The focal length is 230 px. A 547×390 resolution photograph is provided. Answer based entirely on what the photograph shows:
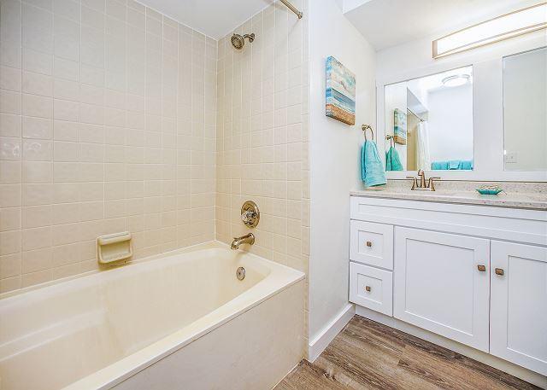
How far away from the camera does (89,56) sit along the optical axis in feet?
4.17

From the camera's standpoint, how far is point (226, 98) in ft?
5.87

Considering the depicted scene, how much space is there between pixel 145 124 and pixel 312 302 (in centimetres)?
151

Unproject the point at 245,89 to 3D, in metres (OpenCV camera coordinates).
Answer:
(-0.19, -0.74, 1.62)

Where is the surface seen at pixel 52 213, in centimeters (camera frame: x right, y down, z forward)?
(-114, 10, 119)

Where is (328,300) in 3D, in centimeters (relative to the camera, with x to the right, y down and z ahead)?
(35, 67, 146)

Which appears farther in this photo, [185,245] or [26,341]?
[185,245]

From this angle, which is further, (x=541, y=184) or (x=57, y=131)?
(x=541, y=184)

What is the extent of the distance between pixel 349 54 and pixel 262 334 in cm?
180

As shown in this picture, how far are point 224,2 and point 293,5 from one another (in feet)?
1.49

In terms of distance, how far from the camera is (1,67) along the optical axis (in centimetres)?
104

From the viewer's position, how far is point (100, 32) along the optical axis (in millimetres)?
1304

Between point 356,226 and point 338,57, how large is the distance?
1.13 meters

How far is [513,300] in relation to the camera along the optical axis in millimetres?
1126

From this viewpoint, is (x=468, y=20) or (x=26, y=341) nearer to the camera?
(x=26, y=341)

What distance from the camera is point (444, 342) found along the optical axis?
4.52 feet

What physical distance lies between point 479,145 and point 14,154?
2.66m

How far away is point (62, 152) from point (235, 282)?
3.98ft

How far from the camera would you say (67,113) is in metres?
1.21

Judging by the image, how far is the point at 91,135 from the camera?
1287mm

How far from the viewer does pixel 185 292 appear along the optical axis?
1520 mm
